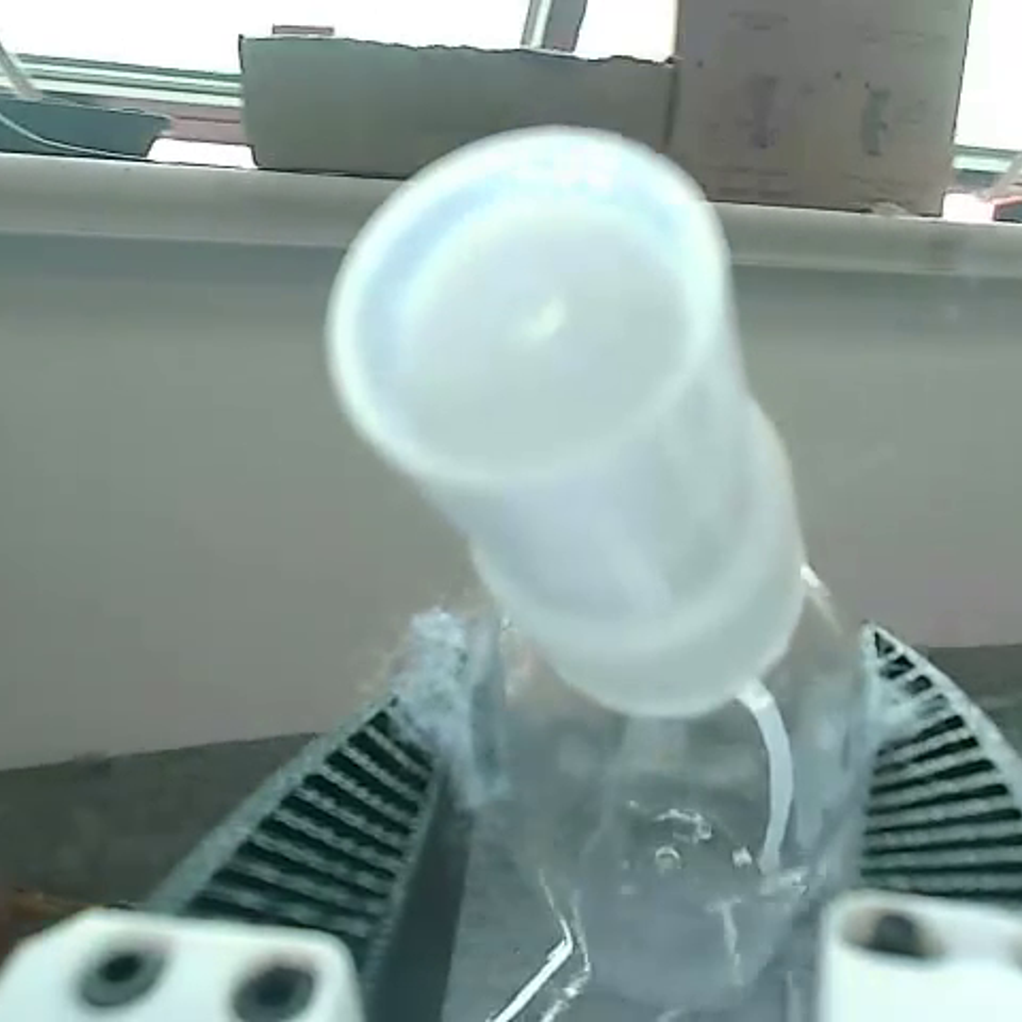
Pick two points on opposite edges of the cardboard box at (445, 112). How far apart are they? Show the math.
Physical size: about 18.0 cm
Endpoints: (244, 101), (667, 126)
Size in pixels = sqrt((667 - 244)^2 + (126 - 101)^2) = 424 px
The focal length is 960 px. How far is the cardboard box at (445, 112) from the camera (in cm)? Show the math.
Distance = focal length * physical size / size in pixels = 960 * 18.0 / 424 = 40.8 cm
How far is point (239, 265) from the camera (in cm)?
42.2
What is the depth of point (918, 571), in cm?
59.1
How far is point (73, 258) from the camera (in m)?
0.401
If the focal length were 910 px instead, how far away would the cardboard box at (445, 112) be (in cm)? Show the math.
Distance = focal length * physical size / size in pixels = 910 * 18.0 / 424 = 38.6 cm
